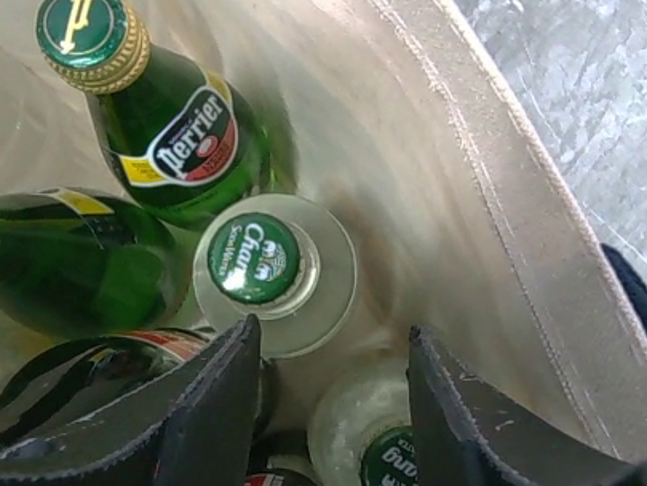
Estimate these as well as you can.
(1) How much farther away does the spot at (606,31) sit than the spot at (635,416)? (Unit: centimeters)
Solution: around 26.4 cm
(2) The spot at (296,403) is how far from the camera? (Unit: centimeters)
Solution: around 33.5 cm
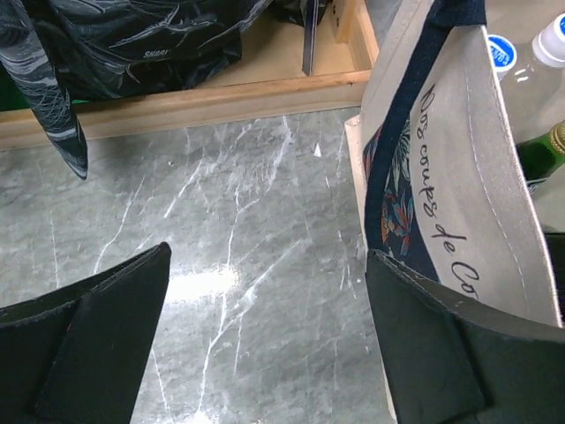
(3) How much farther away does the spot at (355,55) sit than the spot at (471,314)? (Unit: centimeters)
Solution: around 37.3 cm
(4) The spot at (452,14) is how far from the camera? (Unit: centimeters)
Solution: around 17.1 cm
